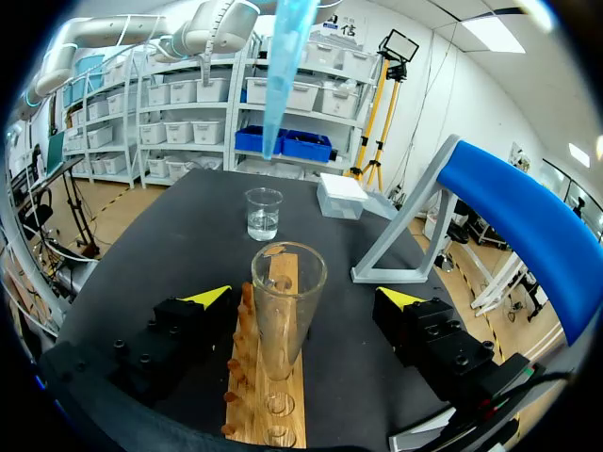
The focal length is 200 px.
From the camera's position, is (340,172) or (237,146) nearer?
(237,146)

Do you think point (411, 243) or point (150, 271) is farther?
point (411, 243)

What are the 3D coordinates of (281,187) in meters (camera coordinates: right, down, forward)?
(-0.072, -0.095, 0.579)

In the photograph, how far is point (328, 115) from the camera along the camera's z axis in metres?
1.474

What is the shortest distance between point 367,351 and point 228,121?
5.981 ft

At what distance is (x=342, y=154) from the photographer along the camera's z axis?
6.872 feet

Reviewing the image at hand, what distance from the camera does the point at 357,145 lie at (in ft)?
6.815

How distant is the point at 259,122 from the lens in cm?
201.4

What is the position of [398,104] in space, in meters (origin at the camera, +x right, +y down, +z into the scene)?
(1.091, -1.370, 1.875)

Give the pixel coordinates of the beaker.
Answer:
(263, 213)

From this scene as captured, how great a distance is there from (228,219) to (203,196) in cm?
13.1

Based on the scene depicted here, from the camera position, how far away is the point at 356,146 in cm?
207.8

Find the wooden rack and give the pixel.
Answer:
(268, 395)

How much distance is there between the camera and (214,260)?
0.998ft

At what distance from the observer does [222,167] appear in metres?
1.854

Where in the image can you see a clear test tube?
[286, 311]

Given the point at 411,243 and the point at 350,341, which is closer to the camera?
the point at 350,341

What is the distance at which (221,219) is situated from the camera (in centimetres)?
40.1

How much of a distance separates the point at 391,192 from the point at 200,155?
242.0cm

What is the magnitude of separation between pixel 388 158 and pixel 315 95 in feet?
4.452
